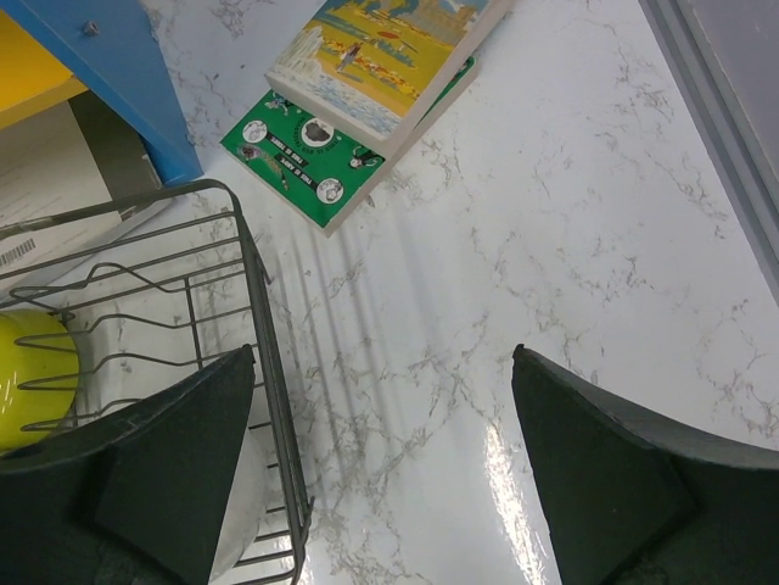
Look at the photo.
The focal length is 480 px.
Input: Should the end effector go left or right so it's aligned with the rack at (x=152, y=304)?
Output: left
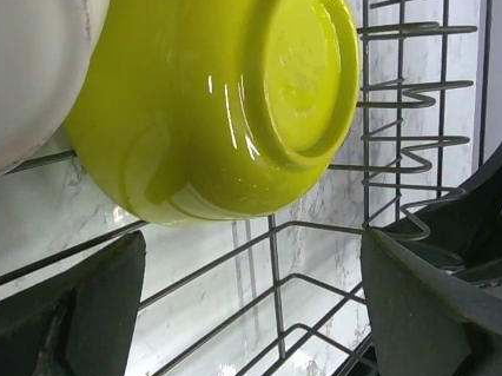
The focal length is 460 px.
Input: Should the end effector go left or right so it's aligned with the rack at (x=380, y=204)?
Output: right
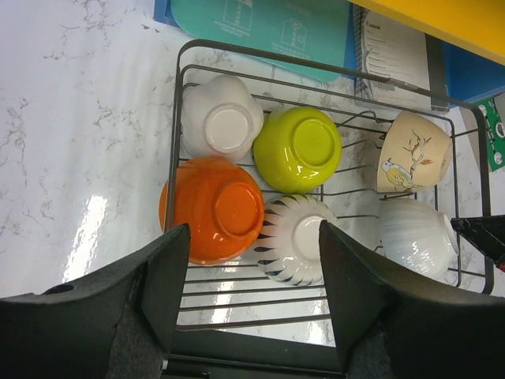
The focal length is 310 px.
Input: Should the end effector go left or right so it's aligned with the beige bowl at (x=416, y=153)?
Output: right
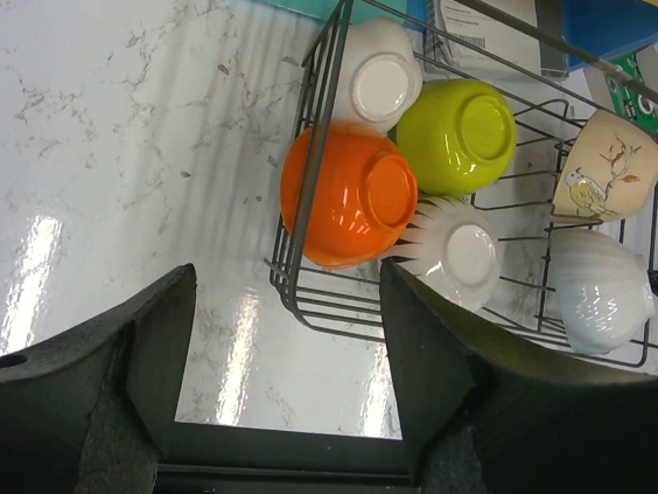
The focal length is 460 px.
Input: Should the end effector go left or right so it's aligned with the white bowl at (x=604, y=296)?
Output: right
